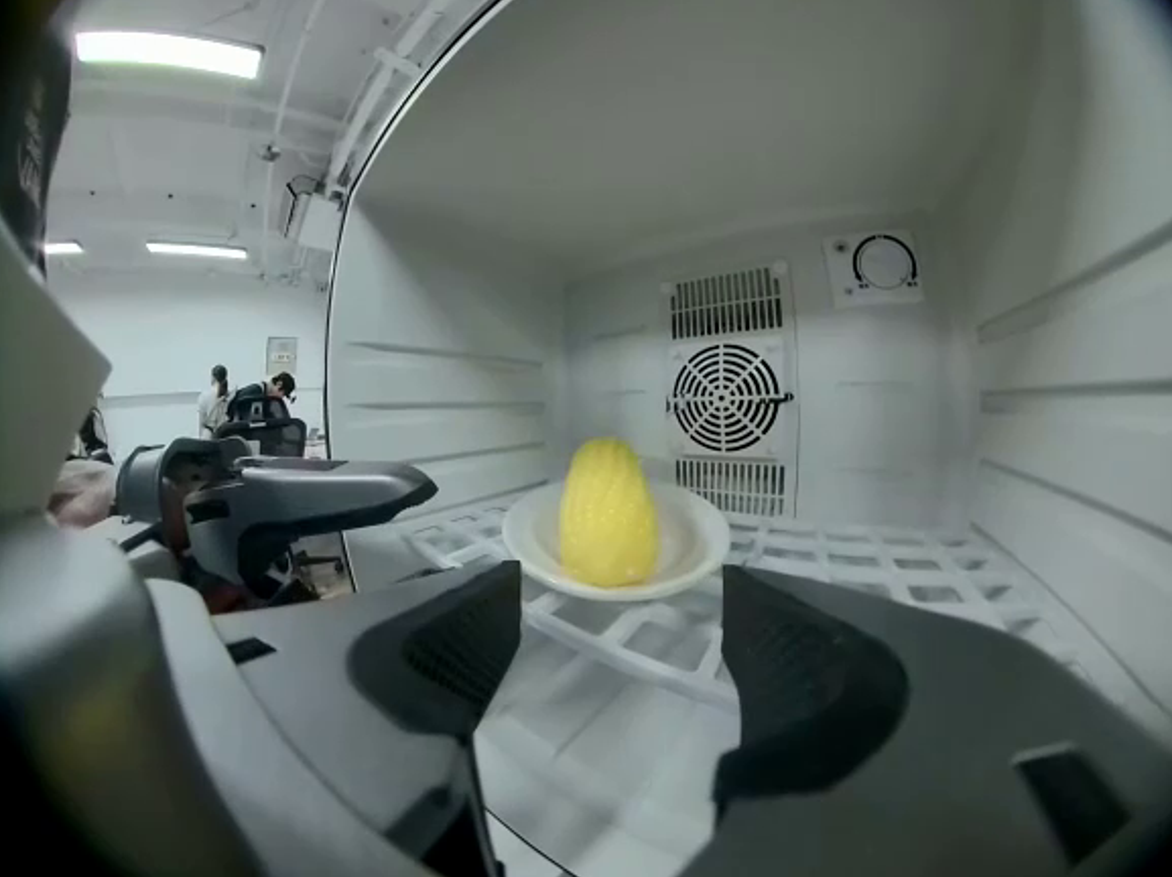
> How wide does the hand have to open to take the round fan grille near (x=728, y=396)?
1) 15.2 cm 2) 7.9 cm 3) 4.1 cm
2
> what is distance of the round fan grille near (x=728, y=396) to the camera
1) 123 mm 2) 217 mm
2
